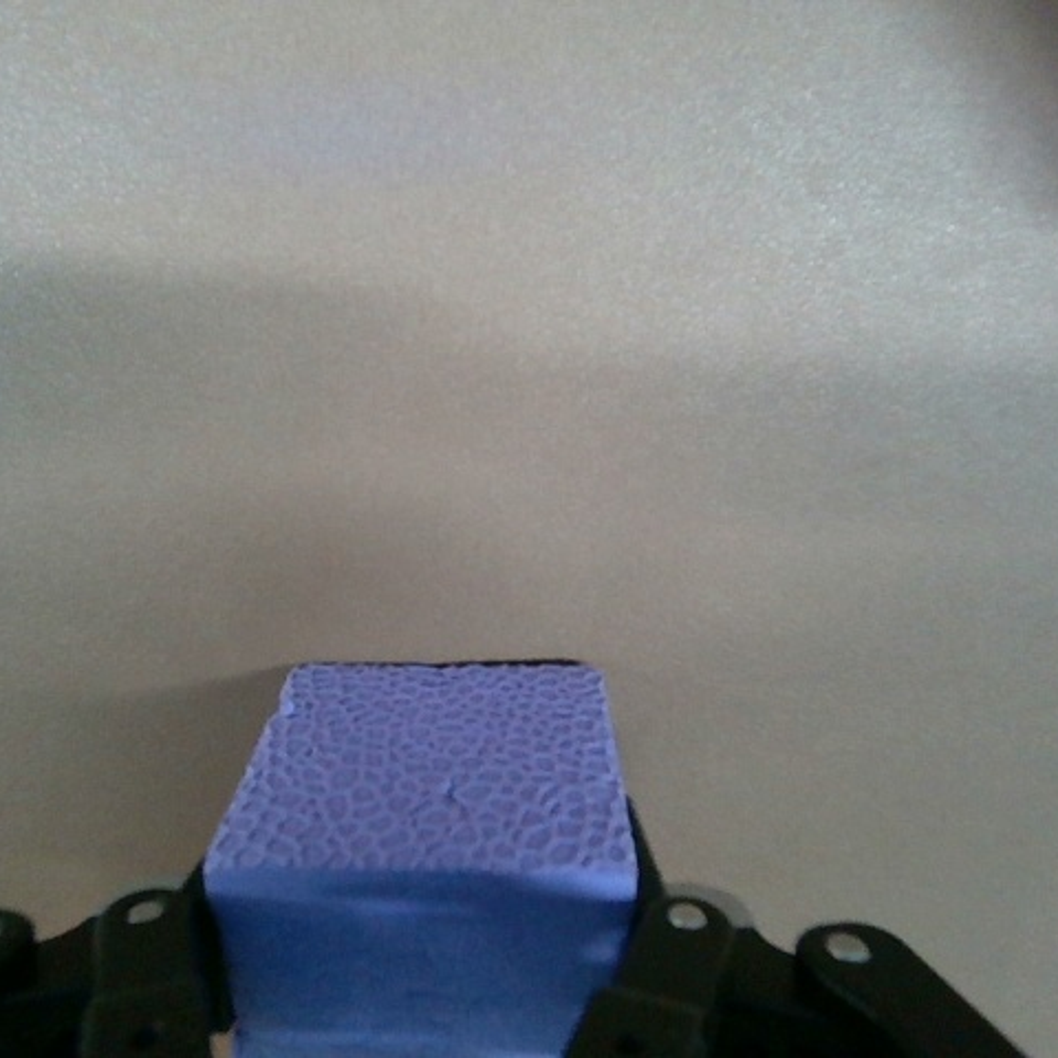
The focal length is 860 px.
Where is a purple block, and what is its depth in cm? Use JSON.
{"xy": [422, 869], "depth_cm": 11.5}
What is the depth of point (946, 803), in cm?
18.3
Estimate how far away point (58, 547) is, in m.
0.15
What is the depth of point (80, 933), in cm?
11.7
